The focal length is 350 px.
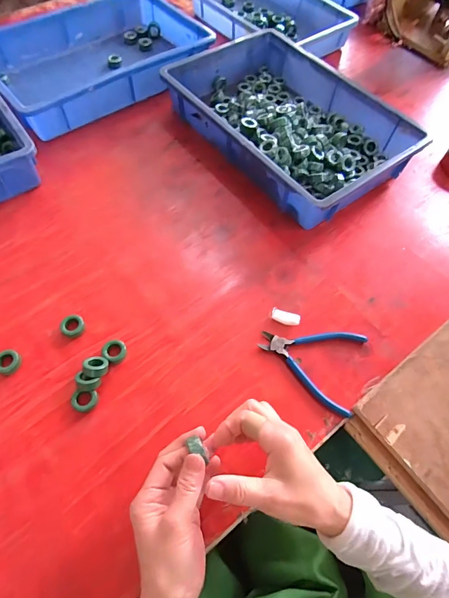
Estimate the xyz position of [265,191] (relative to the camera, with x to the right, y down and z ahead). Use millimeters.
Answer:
(73, -190, 625)

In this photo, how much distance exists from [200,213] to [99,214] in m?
0.167

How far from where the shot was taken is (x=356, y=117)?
27.46 inches

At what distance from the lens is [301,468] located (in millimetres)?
312

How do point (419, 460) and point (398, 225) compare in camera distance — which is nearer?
point (419, 460)

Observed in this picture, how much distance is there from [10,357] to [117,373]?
5.53 inches

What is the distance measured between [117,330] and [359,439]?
0.353 m

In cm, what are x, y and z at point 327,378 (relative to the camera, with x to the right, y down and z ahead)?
(13.9, 10.7, 47.7)

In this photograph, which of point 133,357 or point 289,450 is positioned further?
point 133,357

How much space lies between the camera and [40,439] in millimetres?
422

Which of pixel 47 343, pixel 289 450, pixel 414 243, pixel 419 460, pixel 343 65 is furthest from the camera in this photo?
pixel 343 65

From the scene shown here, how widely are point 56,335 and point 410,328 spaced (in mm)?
499

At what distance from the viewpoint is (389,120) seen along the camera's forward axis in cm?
65.2

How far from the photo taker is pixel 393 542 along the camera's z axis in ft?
0.973

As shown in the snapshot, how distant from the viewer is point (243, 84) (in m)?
0.764

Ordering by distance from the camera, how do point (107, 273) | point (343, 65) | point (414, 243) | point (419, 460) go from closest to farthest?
point (419, 460), point (107, 273), point (414, 243), point (343, 65)

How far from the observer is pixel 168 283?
53.5 cm

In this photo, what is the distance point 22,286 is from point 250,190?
40.1 cm

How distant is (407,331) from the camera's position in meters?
0.510

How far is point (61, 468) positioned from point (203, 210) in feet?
1.415

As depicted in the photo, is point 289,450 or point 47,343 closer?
point 289,450

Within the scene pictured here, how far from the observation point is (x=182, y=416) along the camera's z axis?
17.43 inches

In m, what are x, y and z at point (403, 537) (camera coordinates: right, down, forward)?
(0.154, 0.206, 0.305)
